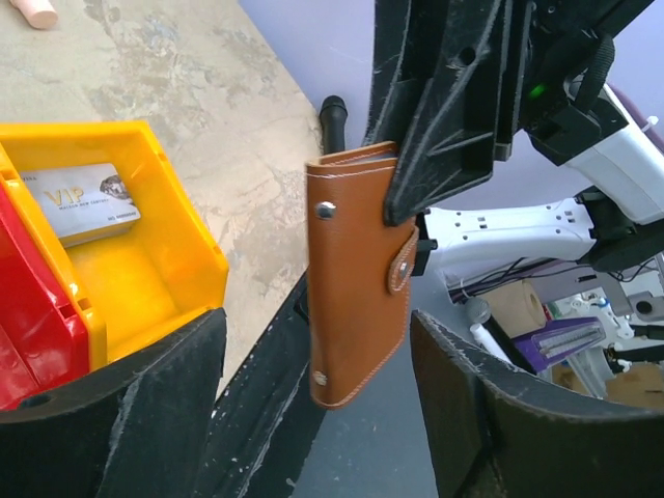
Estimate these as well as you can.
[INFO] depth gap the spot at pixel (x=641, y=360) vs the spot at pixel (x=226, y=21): 68.0 centimeters.
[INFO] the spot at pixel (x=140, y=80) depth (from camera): 44.5 centimeters.
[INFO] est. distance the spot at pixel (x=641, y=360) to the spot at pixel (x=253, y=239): 140.9 centimeters.
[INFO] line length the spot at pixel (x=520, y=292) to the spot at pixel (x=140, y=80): 76.3 centimeters.
